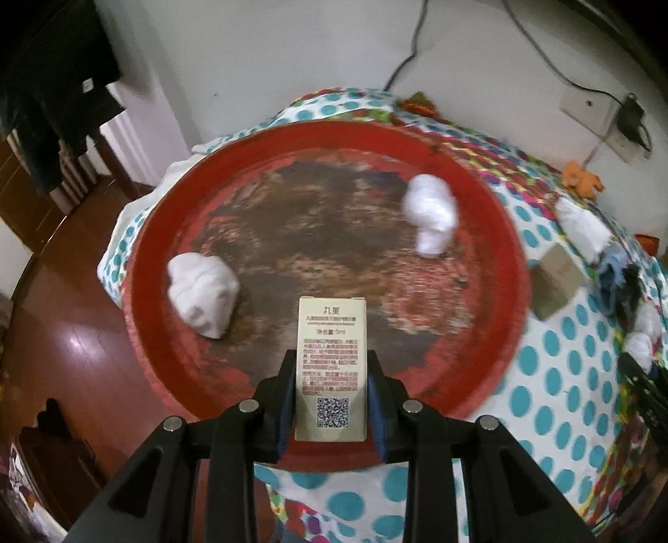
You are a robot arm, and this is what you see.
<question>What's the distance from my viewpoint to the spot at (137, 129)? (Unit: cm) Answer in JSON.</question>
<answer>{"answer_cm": 71.7}</answer>
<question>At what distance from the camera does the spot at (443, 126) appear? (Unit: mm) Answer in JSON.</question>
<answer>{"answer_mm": 317}</answer>
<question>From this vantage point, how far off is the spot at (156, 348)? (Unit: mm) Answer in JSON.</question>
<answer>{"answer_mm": 146}</answer>
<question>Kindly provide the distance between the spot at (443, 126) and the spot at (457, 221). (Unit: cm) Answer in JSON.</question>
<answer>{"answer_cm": 22.2}</answer>
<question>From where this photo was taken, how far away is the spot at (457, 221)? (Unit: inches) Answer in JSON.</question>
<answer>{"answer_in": 8.6}</answer>
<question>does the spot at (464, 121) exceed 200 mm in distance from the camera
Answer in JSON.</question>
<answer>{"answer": true}</answer>
